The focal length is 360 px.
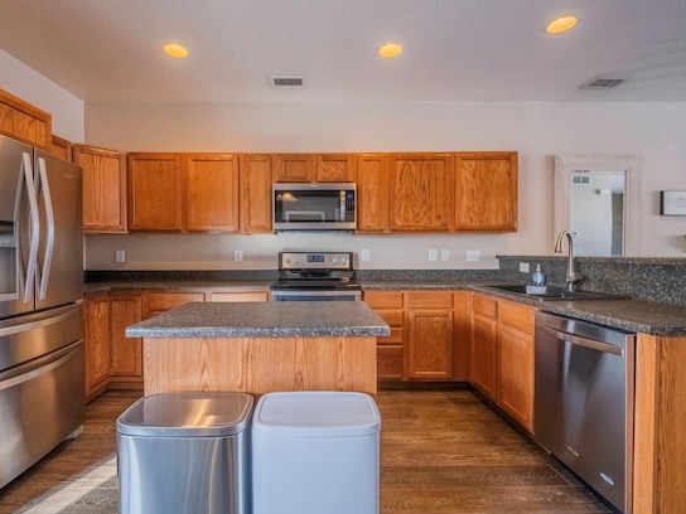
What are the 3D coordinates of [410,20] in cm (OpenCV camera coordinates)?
(43, -150, 224)

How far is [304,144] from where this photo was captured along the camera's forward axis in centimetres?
369

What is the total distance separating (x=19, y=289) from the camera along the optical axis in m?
1.85

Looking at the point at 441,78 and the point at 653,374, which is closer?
the point at 653,374

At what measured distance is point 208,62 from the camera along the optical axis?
275 cm

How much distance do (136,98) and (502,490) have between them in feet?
14.1

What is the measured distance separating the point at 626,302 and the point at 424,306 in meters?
1.42

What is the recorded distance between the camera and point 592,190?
3857mm

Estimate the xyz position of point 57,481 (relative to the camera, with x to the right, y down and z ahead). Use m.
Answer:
(-1.54, 1.20, 1.96)

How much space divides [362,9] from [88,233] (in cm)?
315

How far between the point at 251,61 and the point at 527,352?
2889 millimetres

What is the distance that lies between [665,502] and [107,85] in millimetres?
4566

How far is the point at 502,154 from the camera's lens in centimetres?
341

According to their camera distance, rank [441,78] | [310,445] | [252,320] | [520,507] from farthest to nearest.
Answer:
[441,78] → [520,507] → [252,320] → [310,445]

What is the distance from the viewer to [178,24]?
223 cm

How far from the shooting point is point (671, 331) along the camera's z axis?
1.53m

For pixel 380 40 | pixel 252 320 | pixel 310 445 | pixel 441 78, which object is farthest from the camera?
pixel 441 78

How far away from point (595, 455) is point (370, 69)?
2.92 m

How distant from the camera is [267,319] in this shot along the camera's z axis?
151cm

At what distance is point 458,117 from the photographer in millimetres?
3722

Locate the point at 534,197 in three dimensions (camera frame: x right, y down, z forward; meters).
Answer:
(1.99, -0.63, 3.81)

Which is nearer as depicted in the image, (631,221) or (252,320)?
(252,320)

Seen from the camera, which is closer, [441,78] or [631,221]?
[441,78]
